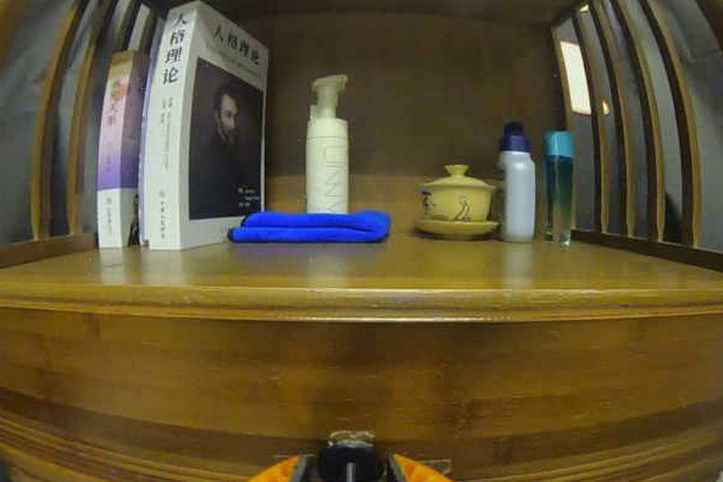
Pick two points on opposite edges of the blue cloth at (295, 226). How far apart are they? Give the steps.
True span ≈ 13.5 cm
Edge pixels: (240, 226), (389, 226)
Span in the image = 389 - 240 = 149 px
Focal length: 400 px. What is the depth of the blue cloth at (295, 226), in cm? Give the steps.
Depth = focal length · true span / span in the image = 400 · 13.5 / 149 = 36.2 cm
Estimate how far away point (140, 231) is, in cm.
33.0
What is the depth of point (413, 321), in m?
0.15
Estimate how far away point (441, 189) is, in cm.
36.3
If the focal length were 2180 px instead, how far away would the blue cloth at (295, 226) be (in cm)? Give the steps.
Depth = focal length · true span / span in the image = 2180 · 13.5 / 149 = 197.5 cm
